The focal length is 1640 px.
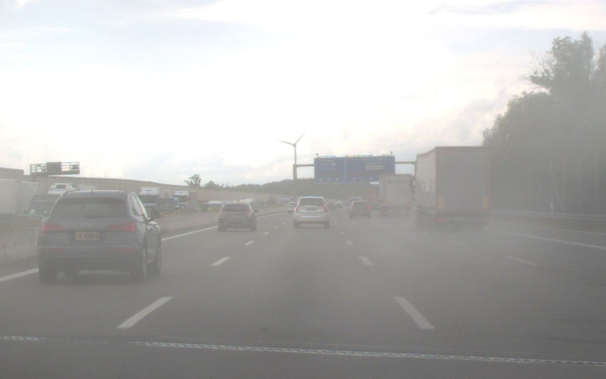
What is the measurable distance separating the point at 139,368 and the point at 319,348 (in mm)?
2733

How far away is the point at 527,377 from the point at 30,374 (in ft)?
14.0

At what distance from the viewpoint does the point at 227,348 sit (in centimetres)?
1691

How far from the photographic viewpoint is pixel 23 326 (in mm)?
19572

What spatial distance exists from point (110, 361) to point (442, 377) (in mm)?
3249

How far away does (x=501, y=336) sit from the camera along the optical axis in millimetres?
18101

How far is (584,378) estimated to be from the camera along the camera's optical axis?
45.6 ft

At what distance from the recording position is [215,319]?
2054cm

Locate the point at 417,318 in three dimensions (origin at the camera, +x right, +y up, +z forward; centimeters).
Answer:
(145, -162, 2073)

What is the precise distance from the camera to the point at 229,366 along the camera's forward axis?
14820 mm

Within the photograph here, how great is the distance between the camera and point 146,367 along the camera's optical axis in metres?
14.7

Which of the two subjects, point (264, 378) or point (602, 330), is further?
point (602, 330)

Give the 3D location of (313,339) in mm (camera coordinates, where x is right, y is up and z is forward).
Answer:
(117, -1624, 17880)

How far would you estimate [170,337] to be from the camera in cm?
1816

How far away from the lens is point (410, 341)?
1749 cm

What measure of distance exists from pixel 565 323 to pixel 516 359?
398 centimetres

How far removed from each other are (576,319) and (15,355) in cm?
779

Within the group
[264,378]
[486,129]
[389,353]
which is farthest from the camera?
[486,129]

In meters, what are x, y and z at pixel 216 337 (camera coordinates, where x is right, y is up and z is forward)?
(-0.95, -1.62, 18.08)

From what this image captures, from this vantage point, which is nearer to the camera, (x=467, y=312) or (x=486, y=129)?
(x=467, y=312)

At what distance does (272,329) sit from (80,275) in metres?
9.09

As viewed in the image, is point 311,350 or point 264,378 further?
point 311,350

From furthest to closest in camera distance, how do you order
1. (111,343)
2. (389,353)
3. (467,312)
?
(467,312) → (111,343) → (389,353)
